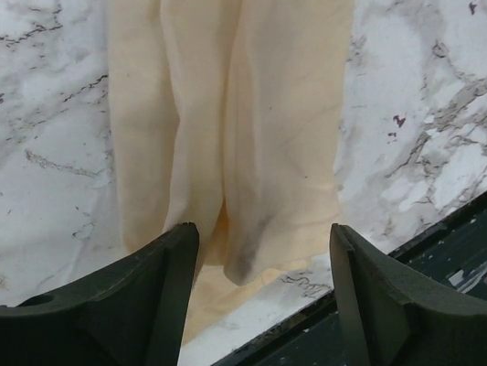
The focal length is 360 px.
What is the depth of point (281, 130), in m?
0.168
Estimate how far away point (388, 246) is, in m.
0.253
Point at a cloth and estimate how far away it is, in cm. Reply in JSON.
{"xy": [227, 55], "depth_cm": 14.9}
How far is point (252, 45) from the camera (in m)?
0.148
